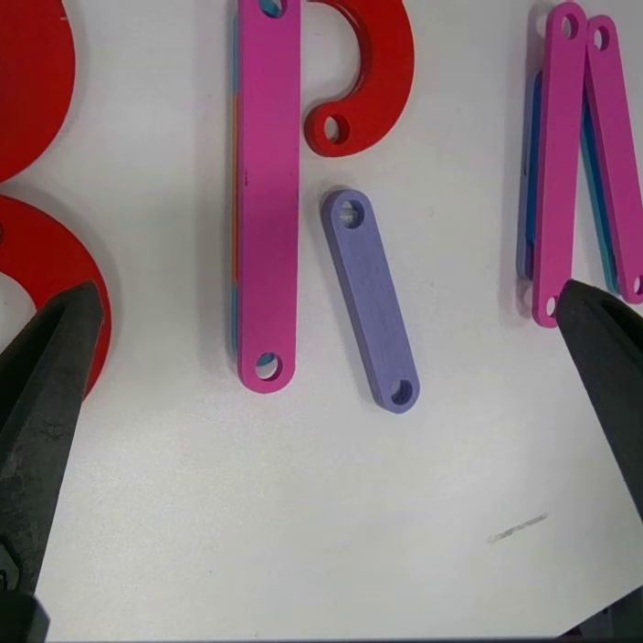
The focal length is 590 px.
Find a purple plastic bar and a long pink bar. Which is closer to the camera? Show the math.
Purple plastic bar: at (352, 236), depth ≈ 20.6 cm
Long pink bar: at (604, 57), depth ≈ 24.5 cm
Depths: 20.6 < 24.5
Closer to the camera: purple plastic bar
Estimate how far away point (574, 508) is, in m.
0.292
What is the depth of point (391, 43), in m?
0.202
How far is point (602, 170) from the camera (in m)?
0.258
